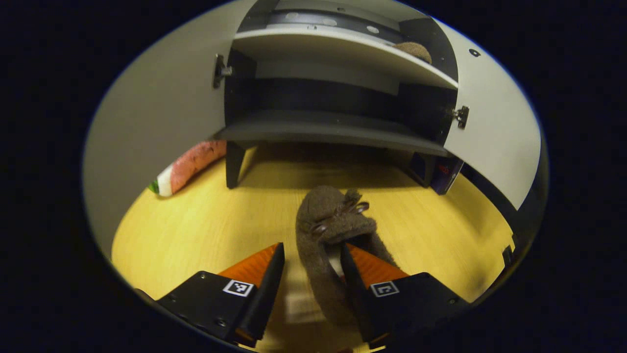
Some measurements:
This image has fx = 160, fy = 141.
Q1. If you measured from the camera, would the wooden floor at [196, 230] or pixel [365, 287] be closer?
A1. pixel [365, 287]

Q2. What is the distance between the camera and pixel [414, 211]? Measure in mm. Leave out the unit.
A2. 274

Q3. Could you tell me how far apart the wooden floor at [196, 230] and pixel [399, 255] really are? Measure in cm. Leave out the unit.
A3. 32.8

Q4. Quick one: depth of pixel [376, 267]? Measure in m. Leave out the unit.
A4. 0.099

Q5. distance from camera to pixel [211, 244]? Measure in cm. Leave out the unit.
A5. 17.7

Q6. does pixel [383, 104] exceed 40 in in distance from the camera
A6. Nope

